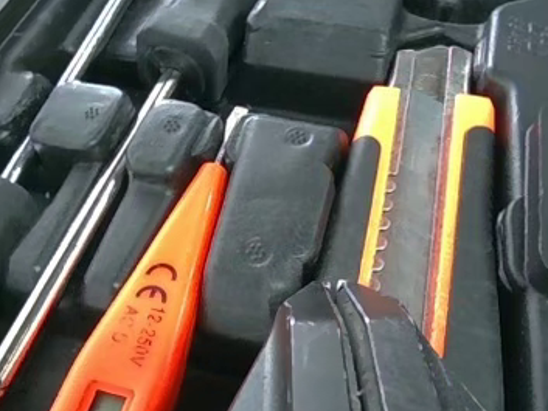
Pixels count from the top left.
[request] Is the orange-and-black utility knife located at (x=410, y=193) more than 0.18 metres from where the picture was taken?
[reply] No.
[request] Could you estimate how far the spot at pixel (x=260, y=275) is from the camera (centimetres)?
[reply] Around 10.8 centimetres.
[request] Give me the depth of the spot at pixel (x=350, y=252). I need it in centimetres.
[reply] Around 11.4 centimetres.
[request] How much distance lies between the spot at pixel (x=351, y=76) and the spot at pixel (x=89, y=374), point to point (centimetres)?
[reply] It's about 8.9 centimetres.
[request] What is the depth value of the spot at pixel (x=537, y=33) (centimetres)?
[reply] Approximately 14.4 centimetres.
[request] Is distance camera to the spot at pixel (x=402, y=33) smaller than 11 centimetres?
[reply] No.
